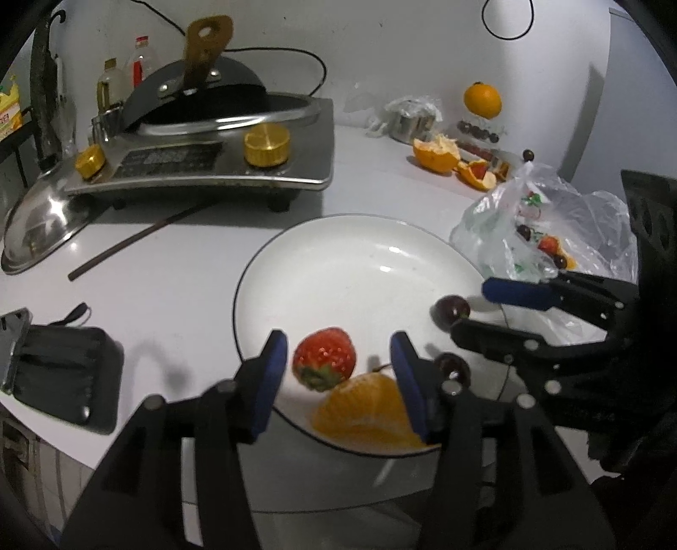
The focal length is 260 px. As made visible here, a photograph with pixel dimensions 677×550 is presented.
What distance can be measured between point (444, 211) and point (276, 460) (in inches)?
13.25

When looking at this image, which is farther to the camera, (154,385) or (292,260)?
(292,260)

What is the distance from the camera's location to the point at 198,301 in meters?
0.175

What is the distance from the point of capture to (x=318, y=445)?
119 millimetres

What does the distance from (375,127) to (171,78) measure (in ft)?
1.490

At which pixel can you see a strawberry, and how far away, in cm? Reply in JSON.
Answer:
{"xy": [323, 358], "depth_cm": 12.0}

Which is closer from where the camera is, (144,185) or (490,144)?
(144,185)

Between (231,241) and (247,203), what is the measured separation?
0.223 ft

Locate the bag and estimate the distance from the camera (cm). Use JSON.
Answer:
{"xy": [546, 236], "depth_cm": 28.7}

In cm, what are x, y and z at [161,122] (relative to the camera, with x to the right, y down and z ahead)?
(-21.8, -18.7, 22.7)

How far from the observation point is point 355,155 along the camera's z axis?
0.425 m

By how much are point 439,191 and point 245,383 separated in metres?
0.387

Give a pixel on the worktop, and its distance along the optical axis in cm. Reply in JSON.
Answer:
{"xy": [169, 275], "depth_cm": 18.7}

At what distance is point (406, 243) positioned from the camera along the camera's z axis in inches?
8.58

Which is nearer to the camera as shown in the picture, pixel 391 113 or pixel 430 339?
pixel 430 339

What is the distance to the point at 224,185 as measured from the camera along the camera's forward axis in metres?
0.194

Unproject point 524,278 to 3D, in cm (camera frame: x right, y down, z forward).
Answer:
(20.8, 0.6, 23.5)

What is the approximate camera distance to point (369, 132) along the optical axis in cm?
54.1

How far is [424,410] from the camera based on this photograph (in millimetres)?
66

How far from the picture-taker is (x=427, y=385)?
0.077 meters
